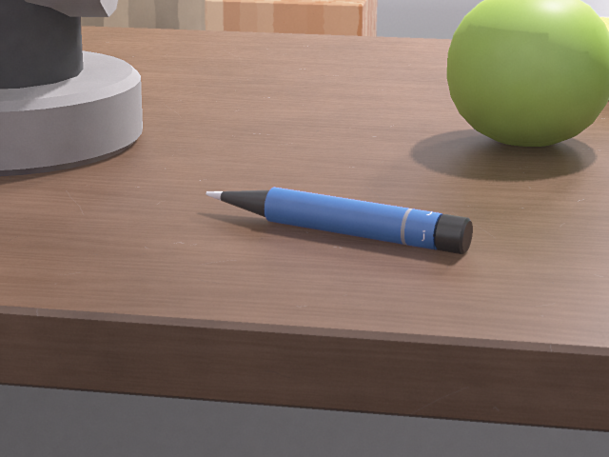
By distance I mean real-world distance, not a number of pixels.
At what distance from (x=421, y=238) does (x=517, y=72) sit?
142 millimetres

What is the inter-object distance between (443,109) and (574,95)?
0.410 feet

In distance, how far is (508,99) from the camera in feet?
1.812

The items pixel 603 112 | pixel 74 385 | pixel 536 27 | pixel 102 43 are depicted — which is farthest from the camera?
pixel 102 43

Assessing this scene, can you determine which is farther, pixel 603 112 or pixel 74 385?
pixel 603 112

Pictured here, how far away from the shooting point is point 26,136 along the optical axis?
0.524 meters

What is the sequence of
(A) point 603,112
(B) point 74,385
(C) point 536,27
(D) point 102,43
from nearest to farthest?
(B) point 74,385 < (C) point 536,27 < (A) point 603,112 < (D) point 102,43

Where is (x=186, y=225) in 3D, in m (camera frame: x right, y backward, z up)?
(-0.048, -0.470, 0.001)

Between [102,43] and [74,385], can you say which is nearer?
[74,385]

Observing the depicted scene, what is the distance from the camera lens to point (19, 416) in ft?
6.243

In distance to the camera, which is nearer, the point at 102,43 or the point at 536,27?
the point at 536,27

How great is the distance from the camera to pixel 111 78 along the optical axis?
568 millimetres

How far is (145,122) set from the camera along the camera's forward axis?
0.628m

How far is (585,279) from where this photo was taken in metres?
0.419

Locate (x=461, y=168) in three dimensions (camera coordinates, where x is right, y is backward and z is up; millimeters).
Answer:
(75, -552, 29)

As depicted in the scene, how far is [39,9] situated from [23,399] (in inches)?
59.56

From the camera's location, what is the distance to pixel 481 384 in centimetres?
37.3

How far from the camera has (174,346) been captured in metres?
0.384

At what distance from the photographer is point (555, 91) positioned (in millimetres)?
547

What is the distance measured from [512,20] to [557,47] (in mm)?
25

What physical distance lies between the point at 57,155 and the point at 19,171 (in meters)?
0.019

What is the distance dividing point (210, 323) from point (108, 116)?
0.199 m

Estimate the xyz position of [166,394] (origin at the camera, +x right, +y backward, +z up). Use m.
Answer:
(-0.047, -0.391, -0.056)
